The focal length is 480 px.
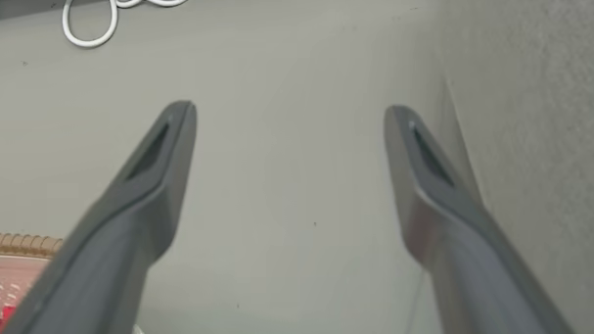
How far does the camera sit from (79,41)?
610 millimetres

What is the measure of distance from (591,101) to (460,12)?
0.481ft

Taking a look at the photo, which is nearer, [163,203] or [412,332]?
[163,203]

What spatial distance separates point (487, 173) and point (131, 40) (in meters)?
0.492

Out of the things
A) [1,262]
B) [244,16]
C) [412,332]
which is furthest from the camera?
[244,16]

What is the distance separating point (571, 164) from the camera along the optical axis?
17.1cm

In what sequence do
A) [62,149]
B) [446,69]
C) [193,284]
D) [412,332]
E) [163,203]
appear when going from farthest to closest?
[62,149], [193,284], [412,332], [446,69], [163,203]

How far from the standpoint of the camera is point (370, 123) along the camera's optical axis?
48.3cm

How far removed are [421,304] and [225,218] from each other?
0.598ft

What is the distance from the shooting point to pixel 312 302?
0.400m

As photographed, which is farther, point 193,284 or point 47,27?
point 47,27

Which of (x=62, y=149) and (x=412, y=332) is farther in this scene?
(x=62, y=149)

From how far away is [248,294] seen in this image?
0.411 m

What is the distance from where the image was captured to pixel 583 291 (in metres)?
0.171

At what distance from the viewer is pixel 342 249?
0.419 m

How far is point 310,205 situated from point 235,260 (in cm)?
8.1

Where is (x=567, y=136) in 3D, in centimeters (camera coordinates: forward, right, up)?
(17.1, 9.7, 1.1)

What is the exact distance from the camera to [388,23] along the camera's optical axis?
554 mm

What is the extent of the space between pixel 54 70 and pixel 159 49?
0.138m

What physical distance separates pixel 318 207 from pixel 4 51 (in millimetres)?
495

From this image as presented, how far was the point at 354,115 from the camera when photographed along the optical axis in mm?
490

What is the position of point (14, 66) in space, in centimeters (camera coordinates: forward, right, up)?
(60.9, -37.2, 13.1)

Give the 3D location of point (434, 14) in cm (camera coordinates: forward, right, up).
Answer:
(55.3, 16.5, 18.2)
